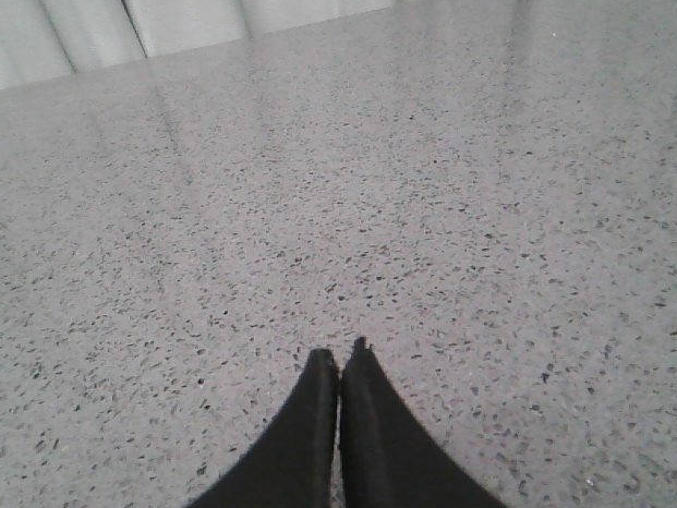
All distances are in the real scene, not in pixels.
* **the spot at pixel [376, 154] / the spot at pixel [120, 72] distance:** 327 millimetres
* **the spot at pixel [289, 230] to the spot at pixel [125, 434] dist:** 110 millimetres
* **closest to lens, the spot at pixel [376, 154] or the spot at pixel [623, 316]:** the spot at pixel [623, 316]
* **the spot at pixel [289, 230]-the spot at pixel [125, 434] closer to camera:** the spot at pixel [125, 434]
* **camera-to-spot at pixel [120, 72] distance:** 502 millimetres
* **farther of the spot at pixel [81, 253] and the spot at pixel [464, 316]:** the spot at pixel [81, 253]
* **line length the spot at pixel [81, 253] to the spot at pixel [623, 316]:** 233 millimetres
